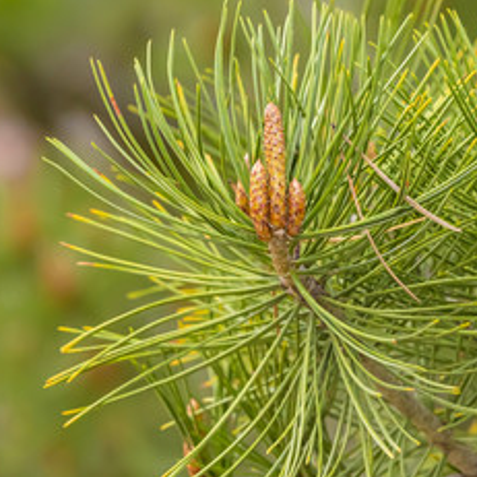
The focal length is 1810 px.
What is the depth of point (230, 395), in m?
0.490
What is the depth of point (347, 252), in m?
0.441
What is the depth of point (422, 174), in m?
0.442
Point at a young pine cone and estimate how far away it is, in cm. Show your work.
Location: (275, 166)
Endpoints: (271, 104), (279, 228)
Apparent size = √((279 - 271)² + (228 - 104)²) = 124 px
Physical size ≈ 2.9 cm
Distance = focal length × physical size / apparent size = 1810 × 2.9 / 124 = 42.3 cm
